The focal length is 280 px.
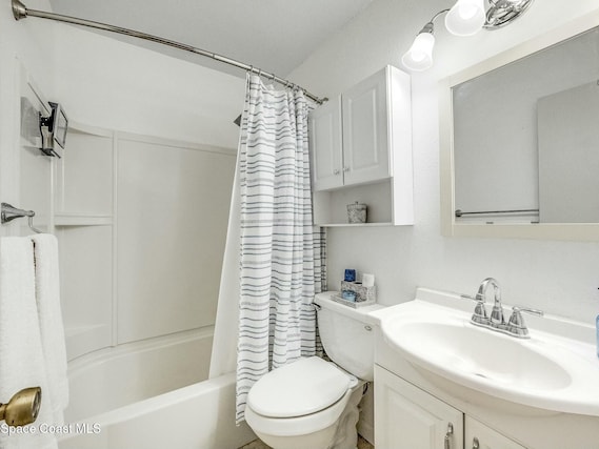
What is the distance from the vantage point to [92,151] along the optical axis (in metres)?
1.76

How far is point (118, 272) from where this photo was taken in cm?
182

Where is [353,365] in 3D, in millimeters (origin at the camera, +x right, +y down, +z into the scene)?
(264, 696, 1380)

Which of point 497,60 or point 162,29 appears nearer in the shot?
point 497,60

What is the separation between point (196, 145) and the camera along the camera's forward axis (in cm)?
210

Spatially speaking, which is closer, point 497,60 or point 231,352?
point 497,60

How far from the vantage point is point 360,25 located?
162 cm

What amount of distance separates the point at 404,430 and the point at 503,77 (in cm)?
132

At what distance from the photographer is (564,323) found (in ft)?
2.91

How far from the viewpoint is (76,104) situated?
1.73m

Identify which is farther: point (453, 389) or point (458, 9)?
point (458, 9)

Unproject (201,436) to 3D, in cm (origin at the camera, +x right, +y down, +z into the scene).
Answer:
(-48, 104, 136)

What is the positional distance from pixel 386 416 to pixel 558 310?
2.26ft

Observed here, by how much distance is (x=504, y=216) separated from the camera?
3.43 feet

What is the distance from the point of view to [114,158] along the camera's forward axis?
5.93 ft

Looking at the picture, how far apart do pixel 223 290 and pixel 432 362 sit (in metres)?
1.10

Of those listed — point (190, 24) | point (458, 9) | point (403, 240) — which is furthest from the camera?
point (190, 24)

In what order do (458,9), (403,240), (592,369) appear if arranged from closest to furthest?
(592,369), (458,9), (403,240)

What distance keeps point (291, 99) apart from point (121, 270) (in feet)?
5.10

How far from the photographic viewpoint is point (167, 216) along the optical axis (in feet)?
6.58

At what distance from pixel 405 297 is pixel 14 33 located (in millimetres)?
2015

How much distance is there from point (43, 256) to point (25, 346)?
31 centimetres

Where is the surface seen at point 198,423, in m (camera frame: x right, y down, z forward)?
(-0.49, 0.97, 1.35)
